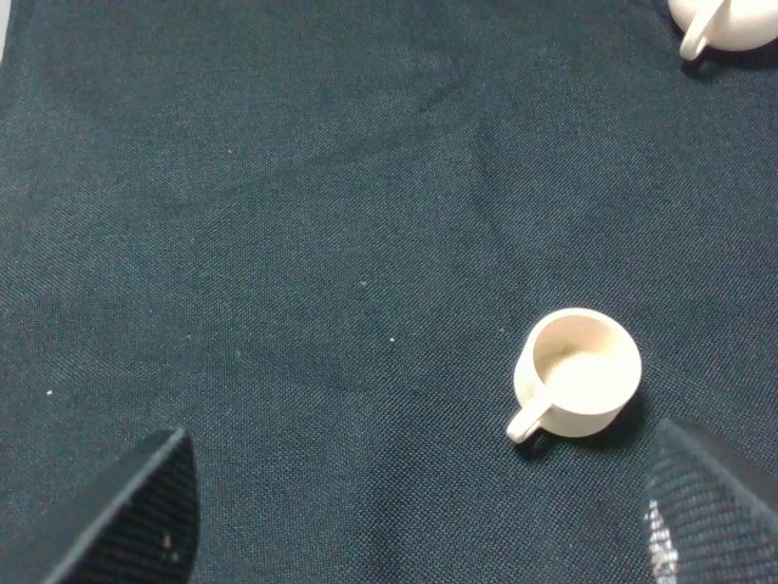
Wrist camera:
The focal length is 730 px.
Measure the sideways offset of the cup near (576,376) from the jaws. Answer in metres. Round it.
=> right by 0.09 metres
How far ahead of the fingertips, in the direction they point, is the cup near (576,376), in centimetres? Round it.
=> around 23 centimetres
